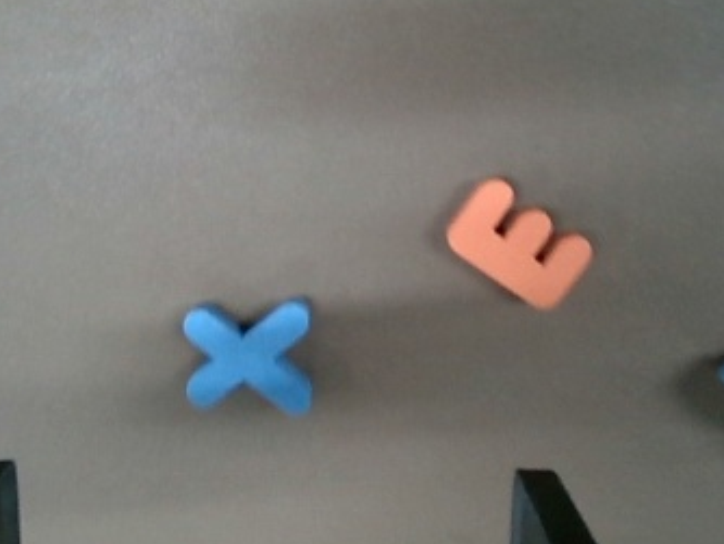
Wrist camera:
Q: What is the distance between the camera and pixel (198, 488)?
A: About 232 mm.
Q: Pixel (434, 382): less than 91 mm from camera? Return a boolean.
A: False
Q: What is the depth value of pixel (172, 245)?
A: About 215 mm.
Q: Based on this photo, what's the distance between pixel (198, 488) and pixel (655, 447)?
A: About 121 mm.
Q: Report the point-to-point distance between pixel (434, 382) and pixel (131, 343).
A: About 80 mm.
